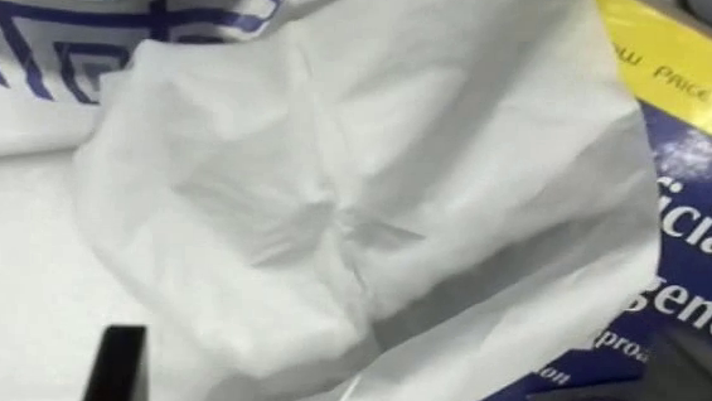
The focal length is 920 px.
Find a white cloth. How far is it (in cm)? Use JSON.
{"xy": [367, 179], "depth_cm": 34.3}
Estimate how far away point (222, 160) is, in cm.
33.3
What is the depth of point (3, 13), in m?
0.313
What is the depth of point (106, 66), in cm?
30.9
